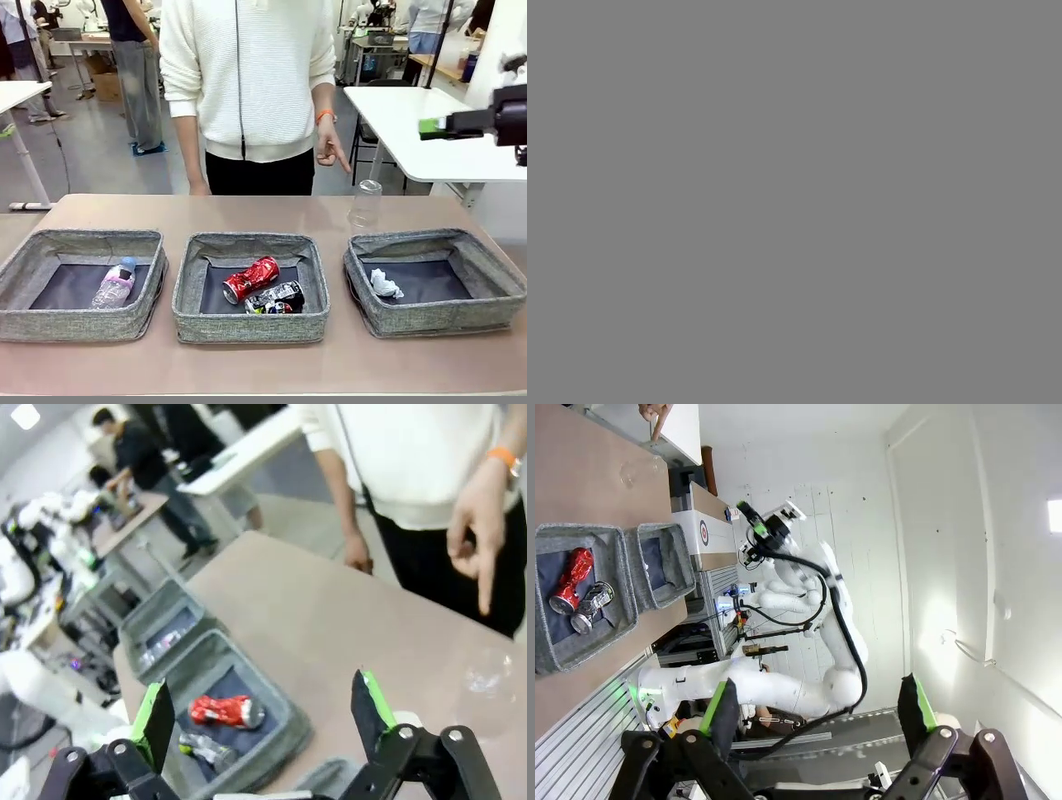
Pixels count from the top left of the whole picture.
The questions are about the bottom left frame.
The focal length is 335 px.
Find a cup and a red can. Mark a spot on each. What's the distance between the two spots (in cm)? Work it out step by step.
Cup: pixel (486, 681), depth ≈ 36.9 cm
Red can: pixel (227, 712), depth ≈ 53.2 cm
Offset in the image plane ≈ 37.1 cm
Depth offset = 53.2 - 36.9 = 16.3 cm
Total distance = sqrt(offset in the image plane^2 + depth offset^2) = sqrt(37.1^2 + 16.3^2) = 40.5 cm
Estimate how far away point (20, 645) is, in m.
2.117
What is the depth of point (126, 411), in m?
4.856
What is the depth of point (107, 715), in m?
0.903
